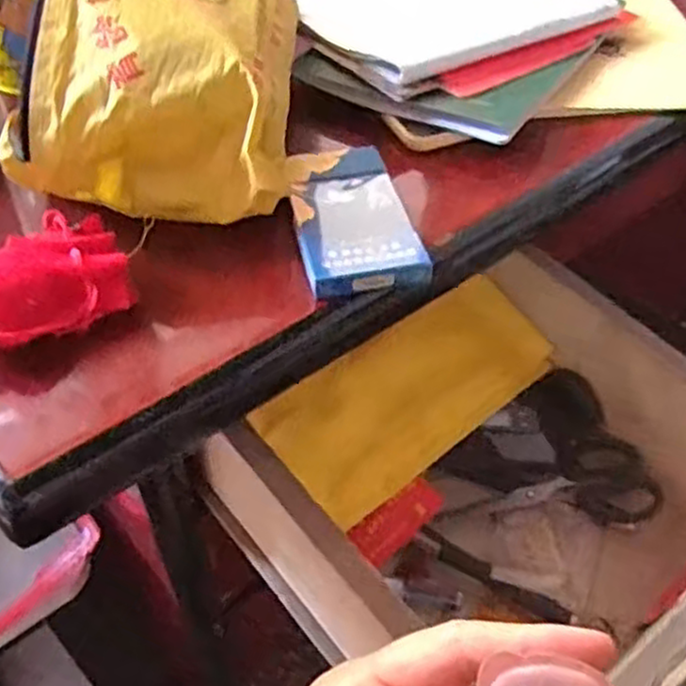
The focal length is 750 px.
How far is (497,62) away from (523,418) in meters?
0.227

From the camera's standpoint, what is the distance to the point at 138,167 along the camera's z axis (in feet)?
1.169

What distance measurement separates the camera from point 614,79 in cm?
48.5

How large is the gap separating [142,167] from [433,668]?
0.834 feet

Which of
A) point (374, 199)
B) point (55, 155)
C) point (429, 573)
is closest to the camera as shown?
point (55, 155)

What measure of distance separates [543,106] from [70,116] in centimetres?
26.5

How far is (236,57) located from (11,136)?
10.8 centimetres

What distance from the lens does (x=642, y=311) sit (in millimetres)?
1143

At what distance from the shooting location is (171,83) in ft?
1.106

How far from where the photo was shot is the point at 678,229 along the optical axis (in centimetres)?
104.5

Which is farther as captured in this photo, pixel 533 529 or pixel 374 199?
pixel 533 529

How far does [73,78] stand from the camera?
0.340 metres

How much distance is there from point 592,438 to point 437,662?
1.030ft

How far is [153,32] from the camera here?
341 mm

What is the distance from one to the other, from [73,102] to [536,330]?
33.3cm

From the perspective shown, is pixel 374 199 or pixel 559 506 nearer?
pixel 374 199

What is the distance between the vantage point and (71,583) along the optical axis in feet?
1.970

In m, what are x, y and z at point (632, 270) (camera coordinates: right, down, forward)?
(0.419, -0.104, 1.118)

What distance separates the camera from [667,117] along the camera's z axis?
1.536 feet

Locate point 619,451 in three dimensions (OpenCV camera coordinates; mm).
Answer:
(186, 73, 517)

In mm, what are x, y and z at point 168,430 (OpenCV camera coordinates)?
(-75, 38, 318)

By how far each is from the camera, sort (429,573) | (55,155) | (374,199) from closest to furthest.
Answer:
(55,155) < (374,199) < (429,573)

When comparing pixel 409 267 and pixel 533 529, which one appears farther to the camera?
pixel 533 529
